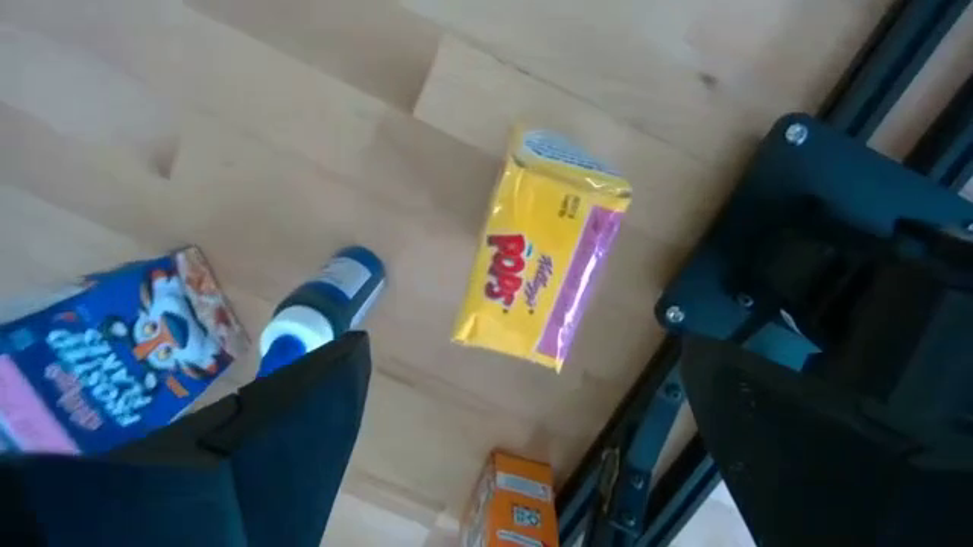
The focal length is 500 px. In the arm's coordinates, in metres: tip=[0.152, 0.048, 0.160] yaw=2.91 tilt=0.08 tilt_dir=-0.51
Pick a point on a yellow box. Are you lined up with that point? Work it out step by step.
Yellow box: at (543, 249)
Going straight down, the gripper lands at: (530, 276)
Gap right in the image ≈ 0.004 m
Gap up in the image ≈ 0.009 m
Image right, in the arm's axes = (cos(yaw), sin(yaw)) = (cos(2.91), sin(2.91)) = (-0.973, 0.230)
Image up, in the arm's axes = (-sin(yaw), cos(yaw)) = (-0.230, -0.973)
Move = gap right * image right + gap up * image up = 0.004 * (-0.973, 0.230) + 0.009 * (-0.230, -0.973) = (-0.006, -0.008) m
New position = tip + move = (0.152, 0.048) + (-0.006, -0.008) = (0.146, 0.040) m
Length of the move = sqrt((-0.006)^2 + (-0.008)^2) = 0.010 m
Lined up (within 0.02 m)? 0.010 < 0.02, so yes
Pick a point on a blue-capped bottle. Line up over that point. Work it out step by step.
Blue-capped bottle: at (318, 310)
Going straight down, the gripper lands at: (530, 276)
Gap right in the image ≈ -0.091 m
Gap up in the image ≈ -0.035 m
Image right, in the arm's axes = (cos(yaw), sin(yaw)) = (cos(2.91), sin(2.91)) = (-0.973, 0.230)
Image up, in the arm's axes = (-sin(yaw), cos(yaw)) = (-0.230, -0.973)
Move = gap right * image right + gap up * image up = -0.091 * (-0.973, 0.230) + (-0.035) * (-0.230, -0.973) = (0.097, 0.013) m
New position = tip + move = (0.152, 0.048) + (0.097, 0.013) = (0.249, 0.061) m
Length of the move = sqrt(0.097^2 + 0.013^2) = 0.098 m
Already lined up (within 0.02 m)? 0.098 >= 0.02, so no
